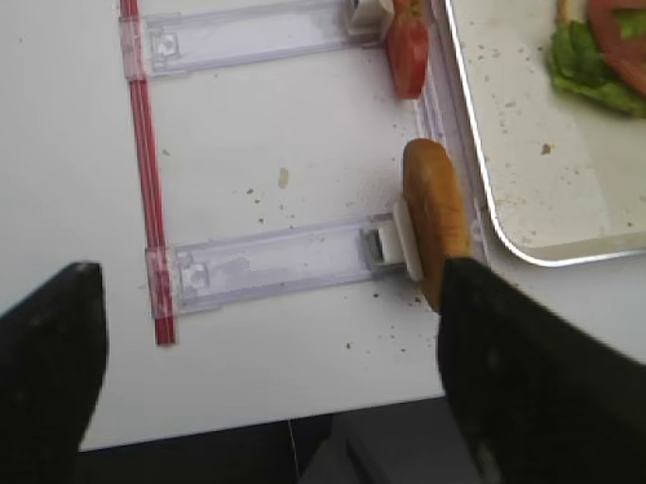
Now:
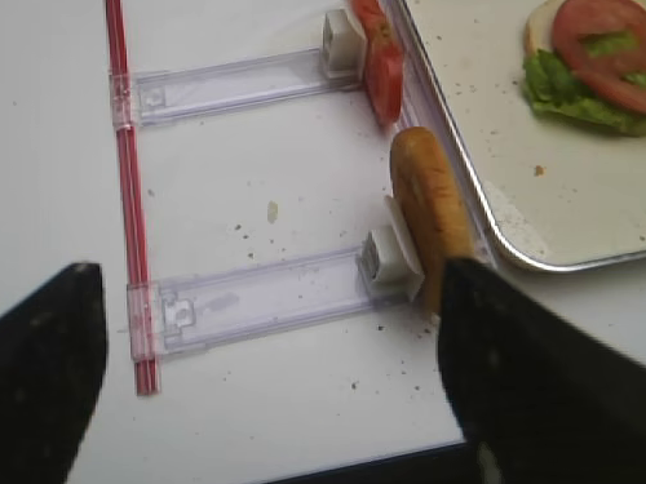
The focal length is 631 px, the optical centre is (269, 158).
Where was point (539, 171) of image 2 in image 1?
[546, 149]
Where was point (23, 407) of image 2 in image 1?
on the gripper
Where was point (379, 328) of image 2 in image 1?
[374, 295]
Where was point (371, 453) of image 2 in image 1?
[358, 404]
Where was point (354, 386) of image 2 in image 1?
[348, 346]
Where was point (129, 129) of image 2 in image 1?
[142, 80]
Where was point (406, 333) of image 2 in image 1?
[398, 301]
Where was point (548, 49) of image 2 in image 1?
[581, 20]
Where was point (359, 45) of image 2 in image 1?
[385, 15]
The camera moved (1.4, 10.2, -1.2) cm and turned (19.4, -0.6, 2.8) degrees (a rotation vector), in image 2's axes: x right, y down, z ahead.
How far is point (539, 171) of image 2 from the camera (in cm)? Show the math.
Match in image 1: (546, 149)
Lens distortion: small
Corrected for the turn = (546, 149) rotated by (-19.4, 0.6, -2.8) degrees = (573, 356)
Disparity in y = 356 - 171 = 185 px
Pixels from centre = 356 - 158 = 198 px
Depth = (focal length · move down - pixels from centre · move ahead) / disparity = (631 · 10.2 - 198 · (-1.2)) / 185 = (6436.2 - (-237.6)) / 185 = 6673.8 / 185 = 36.1 cm
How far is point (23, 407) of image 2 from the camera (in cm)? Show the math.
Match in image 1: it moves with the camera, so can't triangulate
Depth ≈ 8.5 cm
